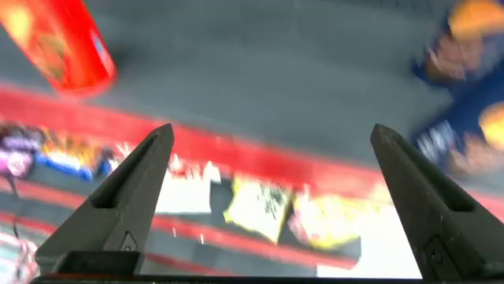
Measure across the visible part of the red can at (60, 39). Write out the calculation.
Real size ≈ 6.2 cm
Edge pixels: (30, 59), (92, 20)
Apparent size = sqrt((92 - 30)^2 + (59 - 20)^2) = 73 px
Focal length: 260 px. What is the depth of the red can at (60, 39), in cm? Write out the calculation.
Depth = focal length * real size / apparent size = 260 * 6.2 / 73 = 22.1 cm
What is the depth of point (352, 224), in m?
0.537
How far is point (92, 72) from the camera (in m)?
0.253
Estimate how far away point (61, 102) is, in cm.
24.9
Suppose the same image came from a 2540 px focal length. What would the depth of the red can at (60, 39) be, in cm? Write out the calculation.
Depth = focal length * real size / apparent size = 2540 * 6.2 / 73 = 215.7 cm
